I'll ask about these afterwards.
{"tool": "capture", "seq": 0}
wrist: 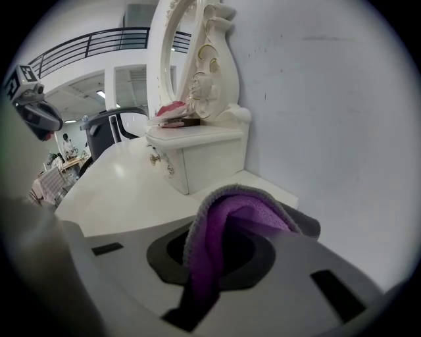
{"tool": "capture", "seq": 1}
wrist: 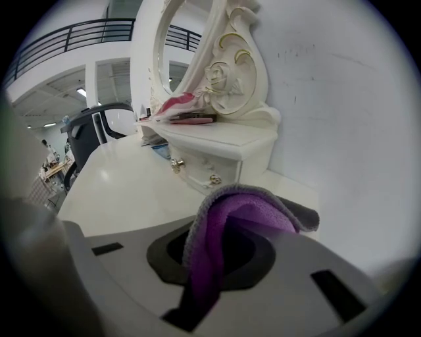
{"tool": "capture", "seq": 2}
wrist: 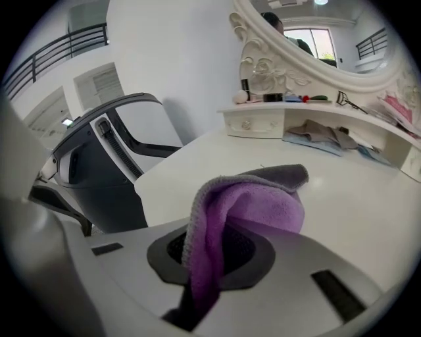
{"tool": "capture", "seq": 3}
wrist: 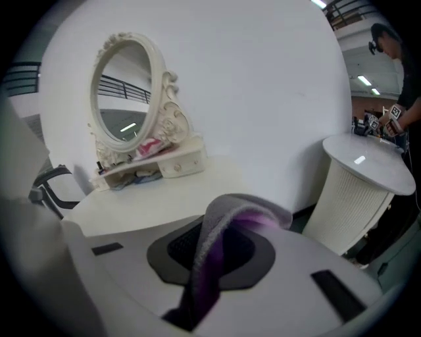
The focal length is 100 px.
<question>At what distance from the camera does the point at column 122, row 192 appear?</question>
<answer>Approximately 0.335 m.</answer>
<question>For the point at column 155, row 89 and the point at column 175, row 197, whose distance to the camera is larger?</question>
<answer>The point at column 155, row 89.</answer>
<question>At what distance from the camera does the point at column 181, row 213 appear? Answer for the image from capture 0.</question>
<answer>Approximately 0.123 m.</answer>
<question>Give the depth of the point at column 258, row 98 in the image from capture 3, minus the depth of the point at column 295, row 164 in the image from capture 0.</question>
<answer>0.254 m.</answer>
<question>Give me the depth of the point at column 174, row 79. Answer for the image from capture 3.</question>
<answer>Approximately 0.333 m.</answer>
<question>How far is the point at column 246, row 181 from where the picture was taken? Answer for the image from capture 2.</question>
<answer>Approximately 0.086 m.</answer>
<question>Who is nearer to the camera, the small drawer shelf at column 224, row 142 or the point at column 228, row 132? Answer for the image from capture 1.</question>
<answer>The small drawer shelf at column 224, row 142.</answer>
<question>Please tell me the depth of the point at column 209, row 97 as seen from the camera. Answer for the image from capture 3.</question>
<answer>Approximately 0.388 m.</answer>
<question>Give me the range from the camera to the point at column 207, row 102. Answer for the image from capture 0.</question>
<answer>Approximately 0.200 m.</answer>
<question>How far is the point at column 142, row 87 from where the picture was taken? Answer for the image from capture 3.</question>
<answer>Approximately 0.342 m.</answer>
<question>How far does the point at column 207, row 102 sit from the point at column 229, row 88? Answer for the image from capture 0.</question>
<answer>Approximately 0.062 m.</answer>
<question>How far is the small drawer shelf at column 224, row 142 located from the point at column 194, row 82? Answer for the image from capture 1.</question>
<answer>Approximately 0.254 m.</answer>
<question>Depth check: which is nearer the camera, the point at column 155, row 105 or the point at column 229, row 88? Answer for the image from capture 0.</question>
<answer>The point at column 229, row 88.</answer>
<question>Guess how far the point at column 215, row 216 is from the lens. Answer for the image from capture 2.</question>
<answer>Approximately 0.078 m.</answer>
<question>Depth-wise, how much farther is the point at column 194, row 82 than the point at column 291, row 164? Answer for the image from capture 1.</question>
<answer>Approximately 0.046 m.</answer>
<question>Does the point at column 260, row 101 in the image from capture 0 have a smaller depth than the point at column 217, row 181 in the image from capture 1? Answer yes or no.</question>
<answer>No.</answer>
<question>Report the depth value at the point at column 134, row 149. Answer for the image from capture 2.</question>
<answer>Approximately 0.345 m.</answer>
